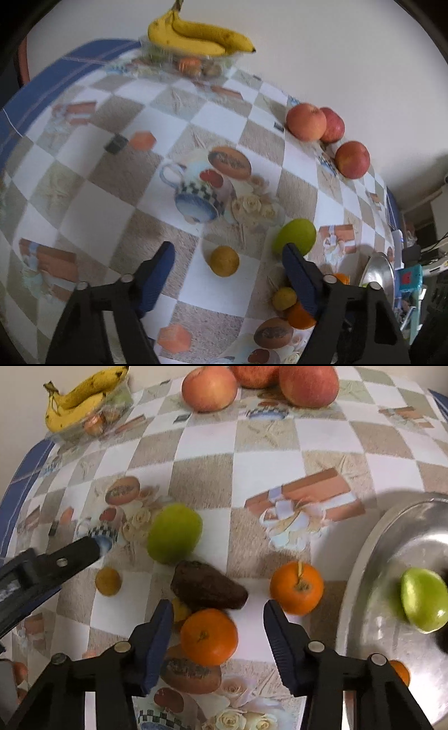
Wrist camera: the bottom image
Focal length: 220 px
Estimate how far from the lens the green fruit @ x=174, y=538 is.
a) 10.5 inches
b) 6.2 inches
b
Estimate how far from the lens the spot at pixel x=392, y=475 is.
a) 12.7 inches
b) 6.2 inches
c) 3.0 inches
b
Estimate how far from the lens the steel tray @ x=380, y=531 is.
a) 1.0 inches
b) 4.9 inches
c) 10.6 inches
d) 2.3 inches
b
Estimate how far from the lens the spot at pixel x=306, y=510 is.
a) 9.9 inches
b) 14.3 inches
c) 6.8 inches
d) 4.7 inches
c
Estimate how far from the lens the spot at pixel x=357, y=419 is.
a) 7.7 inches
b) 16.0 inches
a
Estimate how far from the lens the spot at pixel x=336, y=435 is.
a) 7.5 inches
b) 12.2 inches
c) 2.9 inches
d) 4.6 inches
a
